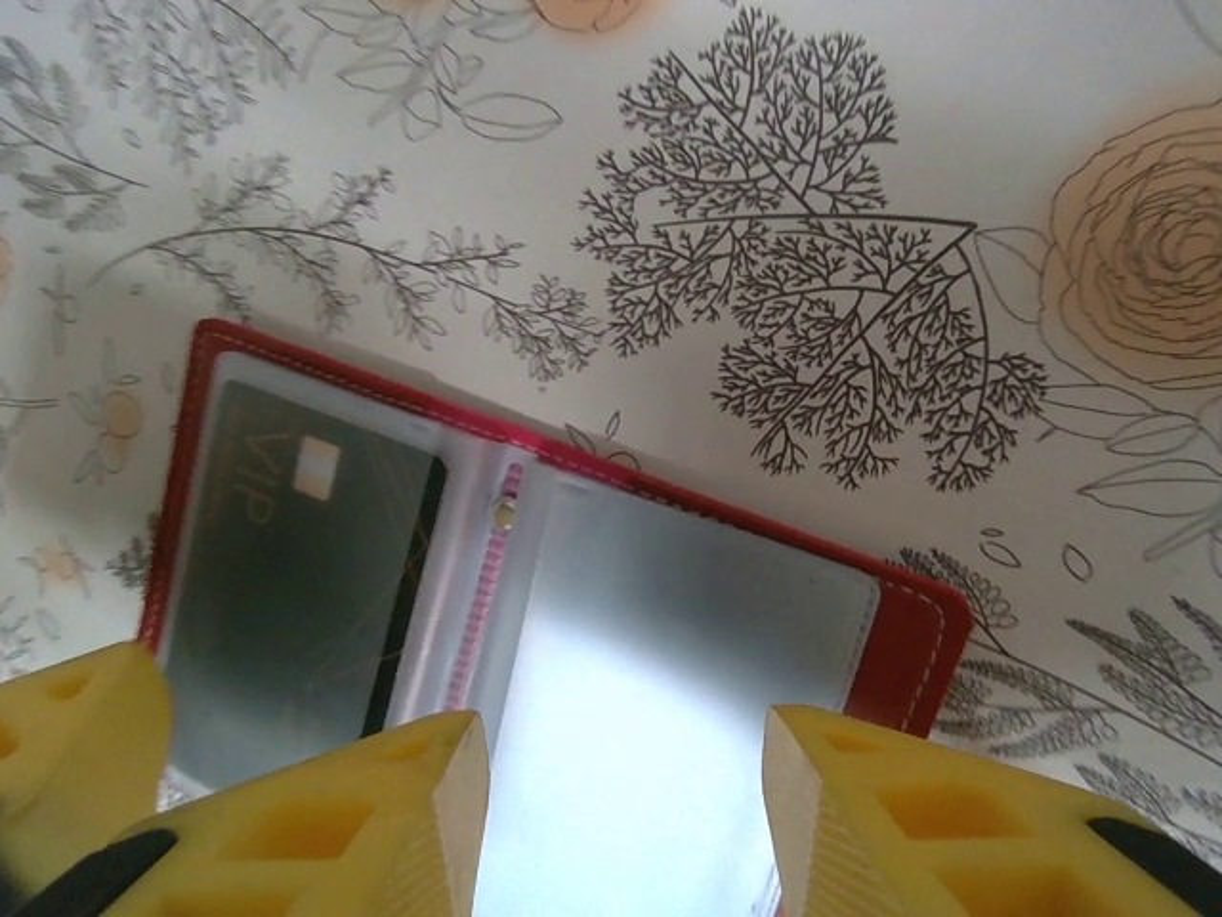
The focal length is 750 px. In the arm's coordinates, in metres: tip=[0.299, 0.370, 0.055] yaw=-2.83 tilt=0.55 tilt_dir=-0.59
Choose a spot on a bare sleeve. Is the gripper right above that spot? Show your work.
Bare sleeve: pixel (688, 669)
Where the gripper would land: (699, 660)
Offset right in the image ≈ -0.003 m
Offset up in the image ≈ -0.002 m
Image right, in the arm's axes = (cos(yaw), sin(yaw)) = (cos(-2.83), sin(-2.83)) = (-0.952, -0.307)
Image up, in the arm's axes = (-sin(yaw), cos(yaw)) = (0.307, -0.952)
Move = offset right × image right + offset up × image up = -0.003 × (-0.952, -0.307) + (-0.002) × (0.307, -0.952) = (0.002, 0.003) m
New position = tip + move = (0.299, 0.370) + (0.002, 0.003) = (0.301, 0.373) m
Distance to move = √(0.002² + 0.003²) = 0.004 m
Lined up (within 0.02 m)? 0.004 < 0.02, so yes
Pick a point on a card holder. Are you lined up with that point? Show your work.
Card holder: pixel (927, 650)
Where the gripper would land: (699, 660)
Offset right in the image ≈ 0.036 m
Offset up in the image ≈ 0.004 m
Image right, in the arm's axes = (cos(yaw), sin(yaw)) = (cos(-2.83), sin(-2.83)) = (-0.952, -0.307)
Image up, in the arm's axes = (-sin(yaw), cos(yaw)) = (0.307, -0.952)
Move = offset right × image right + offset up × image up = 0.036 × (-0.952, -0.307) + 0.004 × (0.307, -0.952) = (-0.033, -0.015) m
New position = tip + move = (0.299, 0.370) + (-0.033, -0.015) = (0.266, 0.355) m
Distance to move = √((-0.033)² + (-0.015)²) = 0.036 m
Lined up (within 0.02 m)? 0.036 ≥ 0.02, so no
